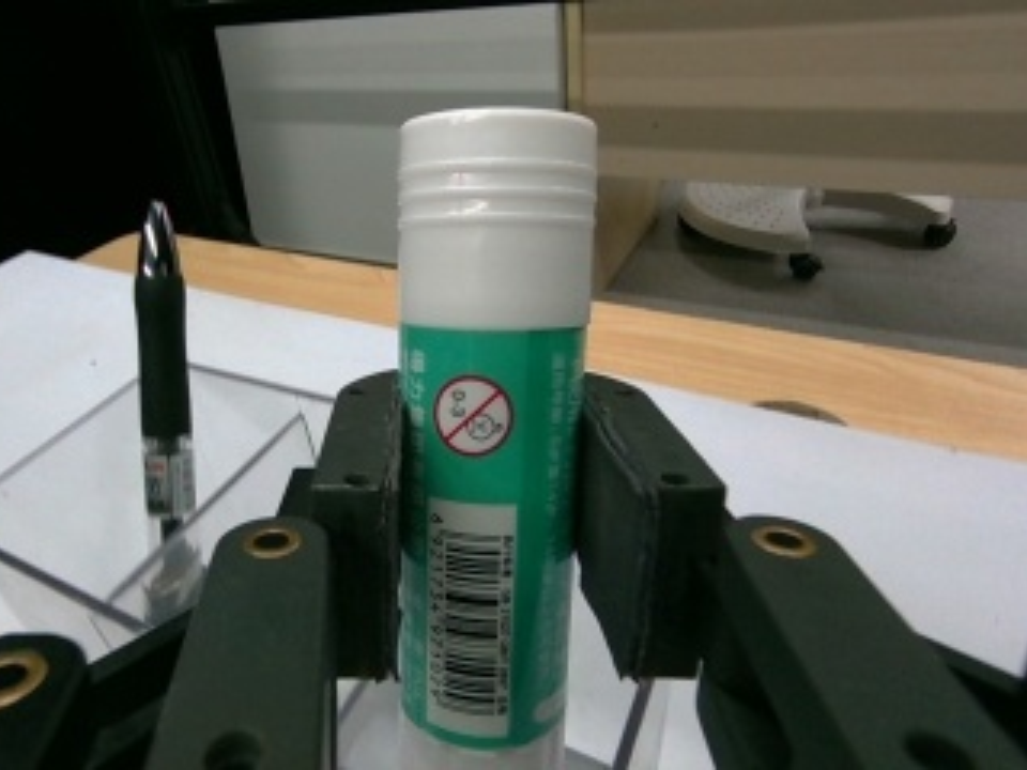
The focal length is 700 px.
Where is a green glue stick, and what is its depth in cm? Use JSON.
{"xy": [495, 165], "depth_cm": 7.7}
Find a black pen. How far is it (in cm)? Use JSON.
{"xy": [158, 287], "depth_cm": 15.8}
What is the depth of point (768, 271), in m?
1.604
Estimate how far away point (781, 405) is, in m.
0.316
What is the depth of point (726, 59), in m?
1.132
